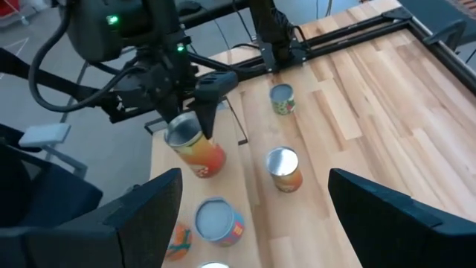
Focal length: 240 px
Check whether the end effector's approach axis comes within 50 mm of the can at (x=202, y=153).
Answer:
No.
Please report the distance between the lens and the can at (x=202, y=153).
Answer:
378 mm.
